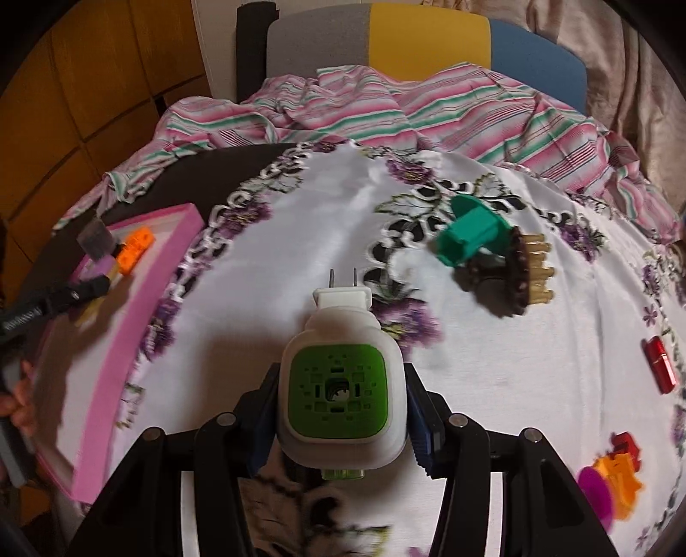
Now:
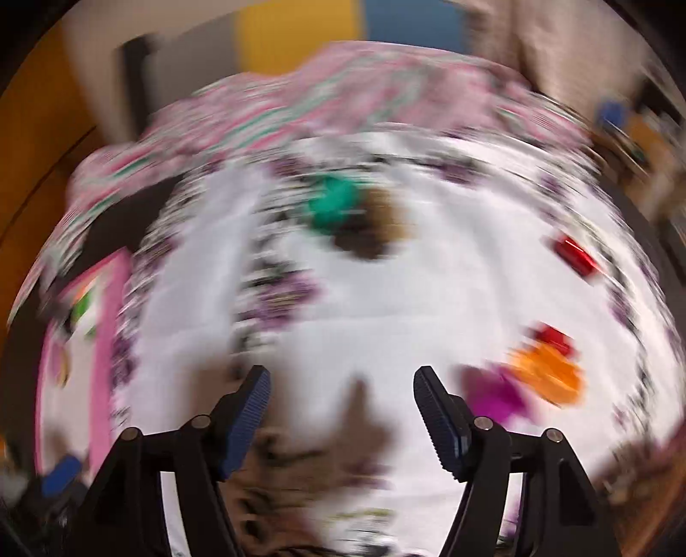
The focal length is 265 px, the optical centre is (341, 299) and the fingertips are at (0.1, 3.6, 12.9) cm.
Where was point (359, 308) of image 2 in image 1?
[471, 368]
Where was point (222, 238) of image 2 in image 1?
[326, 228]
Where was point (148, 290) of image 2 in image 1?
[214, 257]
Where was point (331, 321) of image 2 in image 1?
[437, 373]
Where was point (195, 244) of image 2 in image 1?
[288, 223]
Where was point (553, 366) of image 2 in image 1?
[623, 478]
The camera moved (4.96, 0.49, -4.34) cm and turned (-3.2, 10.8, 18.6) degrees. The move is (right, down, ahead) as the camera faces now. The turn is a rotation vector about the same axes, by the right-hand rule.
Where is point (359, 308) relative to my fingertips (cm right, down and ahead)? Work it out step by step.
Match in image 1: (471, 368)
Lens distortion: too large to triangulate
Estimated depth ≈ 20.8 cm
Right of the camera = (x − centre x) × depth ÷ focal length = (359 − 341) × 20.8 ÷ 265 = 1.4 cm
Down from the camera = (y − centre y) × depth ÷ focal length = (308 − 299) × 20.8 ÷ 265 = 0.7 cm
Offset = (right, down, depth) − fingertips = (1.4, 0.7, 20.8) − (0.1, 3.6, 12.9) = (1.3, -2.9, 7.9) cm
Is that point where the fingertips would close? no
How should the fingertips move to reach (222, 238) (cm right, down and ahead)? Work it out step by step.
Match in image 1: (326, 228)
Lens distortion: too large to triangulate
Estimated depth ≈ 26.0 cm
Right of the camera ≈ -12.8 cm
Down from the camera ≈ -6.6 cm
Offset = (right, down, depth) − fingertips = (-12.8, -6.6, 26.0) − (0.1, 3.6, 12.9) = (-12.9, -10.2, 13.1) cm
Is that point where the fingertips would close? no
